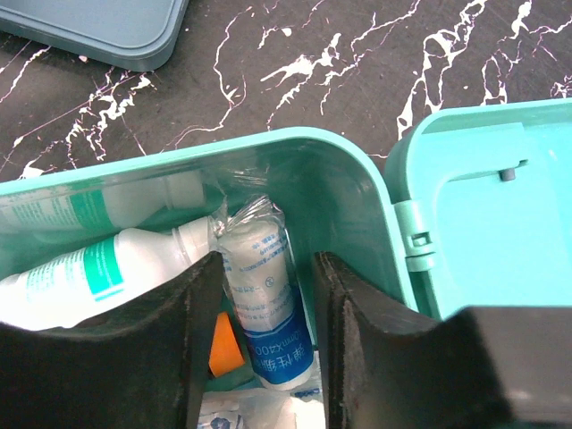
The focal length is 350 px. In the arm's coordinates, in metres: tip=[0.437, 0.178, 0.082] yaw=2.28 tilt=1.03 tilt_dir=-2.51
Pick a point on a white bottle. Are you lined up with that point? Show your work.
White bottle: pixel (90, 281)
Going straight down, the gripper lands at: (267, 257)
Error right in the picture ≈ -0.076 m
Error up in the picture ≈ -0.010 m
Picture right, in the arm's axes = (cos(yaw), sin(yaw)) = (cos(2.28), sin(2.28)) = (-0.651, 0.759)
Picture up, in the arm's axes = (-sin(yaw), cos(yaw)) = (-0.759, -0.651)
Move = error right · picture right + error up · picture up = -0.076 · (-0.651, 0.759) + (-0.010) · (-0.759, -0.651) = (0.057, -0.051) m
New position = tip + move = (0.437, 0.178) + (0.057, -0.051) = (0.494, 0.127) m
Distance to move = √(0.057² + (-0.051)²) = 0.076 m
Lined up (within 0.02 m)? 0.076 ≥ 0.02, so no
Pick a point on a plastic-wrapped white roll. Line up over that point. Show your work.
Plastic-wrapped white roll: pixel (269, 308)
Going straight down, the gripper lands at: (267, 257)
Error right in the picture ≈ -0.001 m
Error up in the picture ≈ -0.021 m
Picture right, in the arm's axes = (cos(yaw), sin(yaw)) = (cos(2.28), sin(2.28)) = (-0.651, 0.759)
Picture up, in the arm's axes = (-sin(yaw), cos(yaw)) = (-0.759, -0.651)
Move = error right · picture right + error up · picture up = -0.001 · (-0.651, 0.759) + (-0.021) · (-0.759, -0.651) = (0.017, 0.013) m
New position = tip + move = (0.437, 0.178) + (0.017, 0.013) = (0.454, 0.191) m
Distance to move = √(0.017² + 0.013²) = 0.021 m
Lined up to begin with (within 0.02 m)? 0.021 ≥ 0.02, so no
